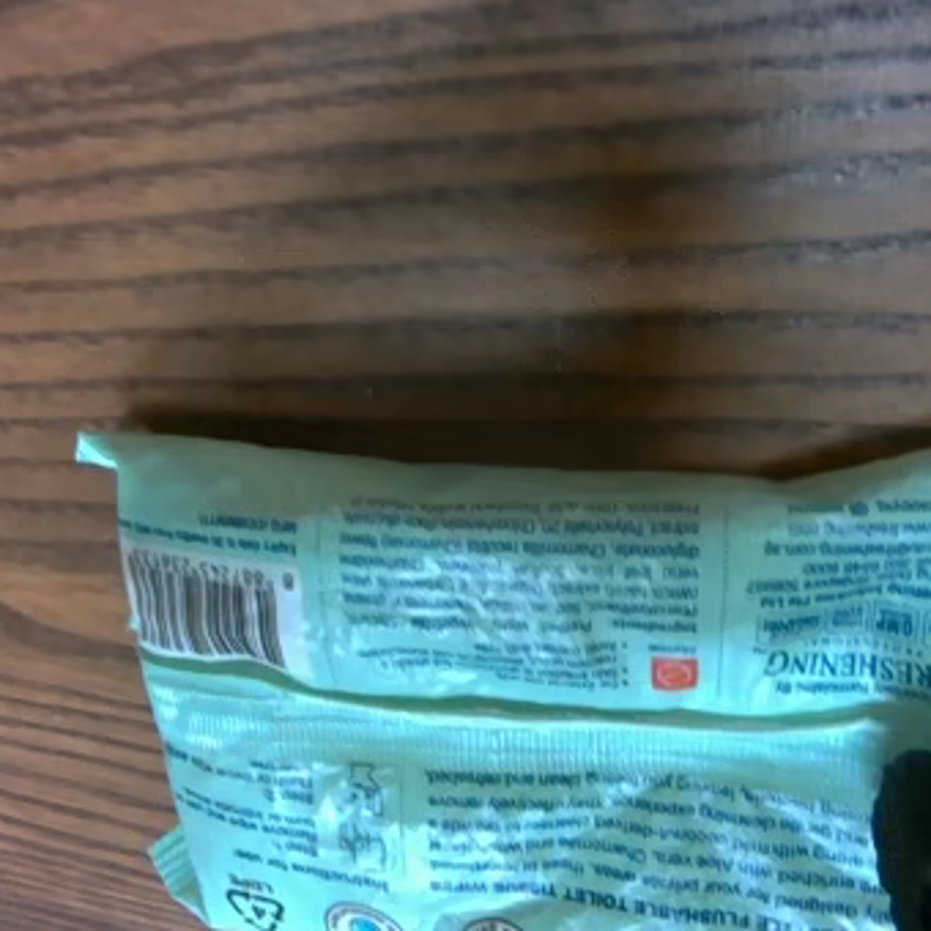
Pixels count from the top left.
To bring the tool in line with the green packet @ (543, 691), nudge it right.
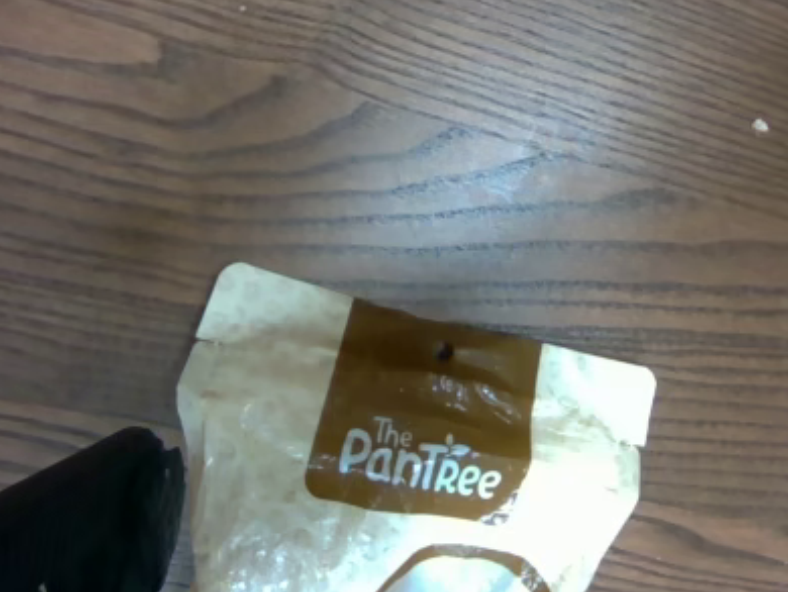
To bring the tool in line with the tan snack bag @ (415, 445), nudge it left.
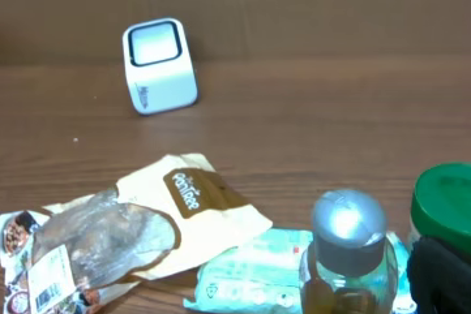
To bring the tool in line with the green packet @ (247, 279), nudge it right.
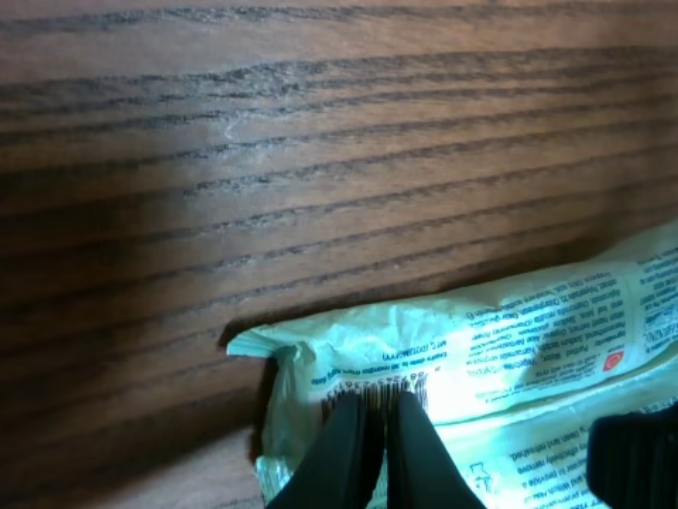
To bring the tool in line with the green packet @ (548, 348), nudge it right.
